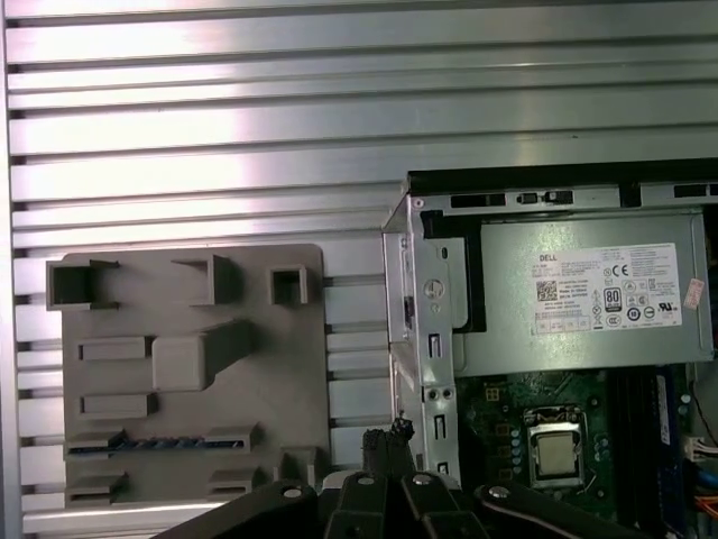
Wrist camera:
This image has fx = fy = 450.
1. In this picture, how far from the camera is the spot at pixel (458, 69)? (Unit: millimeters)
387
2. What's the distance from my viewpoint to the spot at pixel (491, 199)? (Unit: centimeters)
22
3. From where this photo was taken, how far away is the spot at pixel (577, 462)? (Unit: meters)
0.36
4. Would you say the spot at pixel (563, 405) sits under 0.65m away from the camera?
yes
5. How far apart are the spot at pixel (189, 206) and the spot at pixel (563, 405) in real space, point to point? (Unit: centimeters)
35
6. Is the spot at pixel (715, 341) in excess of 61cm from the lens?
no
